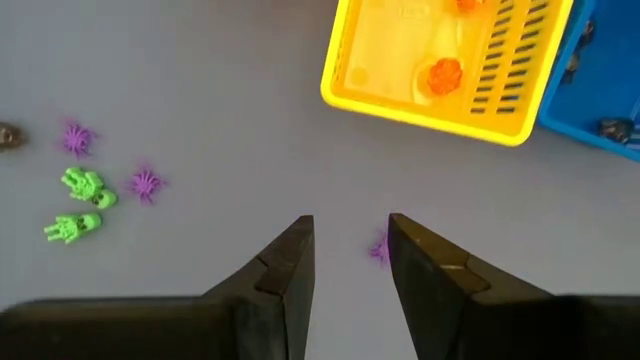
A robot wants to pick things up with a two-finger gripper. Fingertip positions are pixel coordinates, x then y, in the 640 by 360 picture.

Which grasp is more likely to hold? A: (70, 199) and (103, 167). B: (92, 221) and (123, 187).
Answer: A

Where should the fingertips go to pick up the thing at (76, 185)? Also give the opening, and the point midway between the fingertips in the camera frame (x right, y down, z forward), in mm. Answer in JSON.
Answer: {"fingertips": [[43, 163], [137, 213]], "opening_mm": 70, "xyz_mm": [-156, 6, 221]}

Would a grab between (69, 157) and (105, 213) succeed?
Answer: No

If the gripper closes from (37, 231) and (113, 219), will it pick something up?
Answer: Yes

